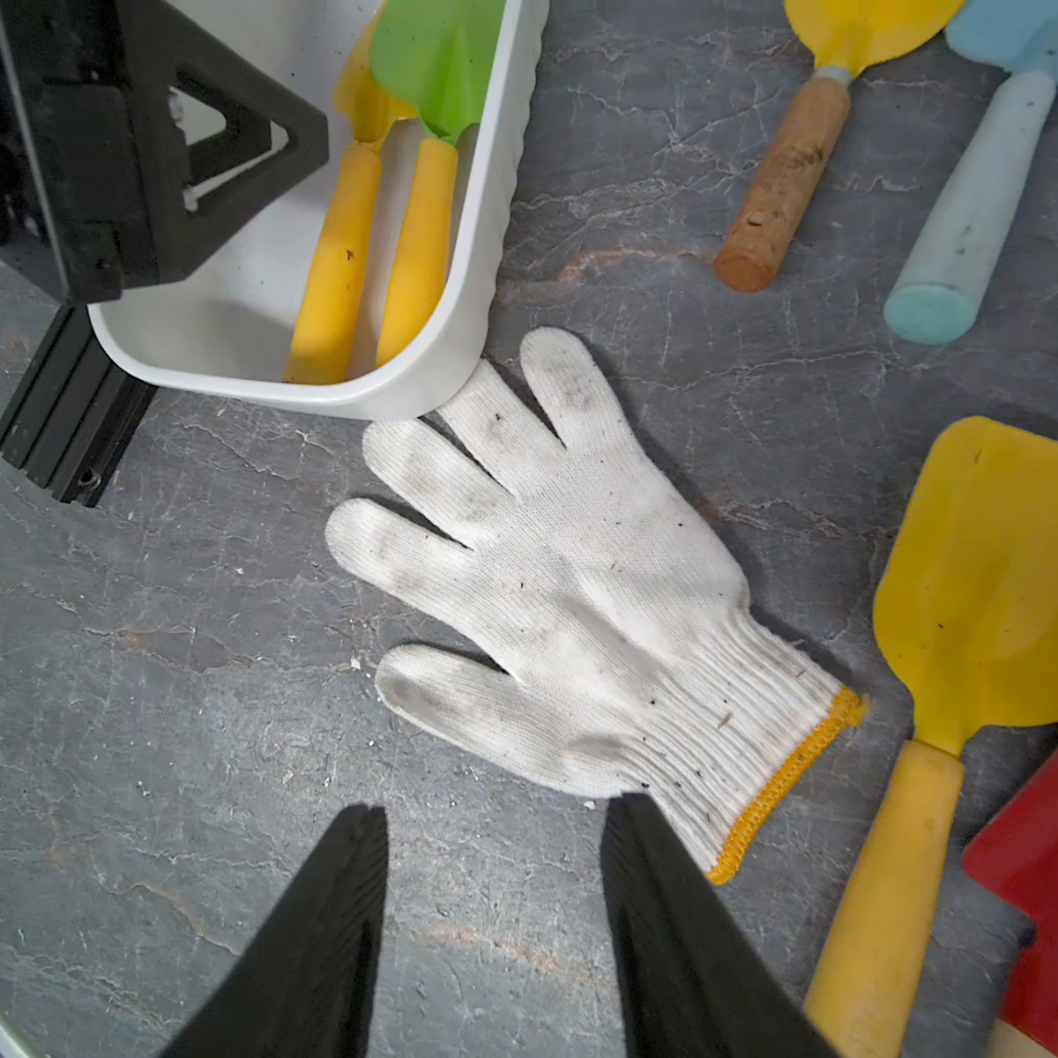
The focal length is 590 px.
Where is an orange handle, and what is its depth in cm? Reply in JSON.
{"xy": [793, 167], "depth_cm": 22.0}
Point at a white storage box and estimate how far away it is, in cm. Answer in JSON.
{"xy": [199, 336], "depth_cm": 28.5}
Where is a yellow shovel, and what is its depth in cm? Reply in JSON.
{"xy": [1046, 545], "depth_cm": 19.9}
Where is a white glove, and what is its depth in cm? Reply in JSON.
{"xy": [581, 575], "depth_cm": 23.8}
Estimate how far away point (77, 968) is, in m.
0.271
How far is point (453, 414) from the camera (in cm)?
25.6
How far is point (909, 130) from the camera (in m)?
0.237
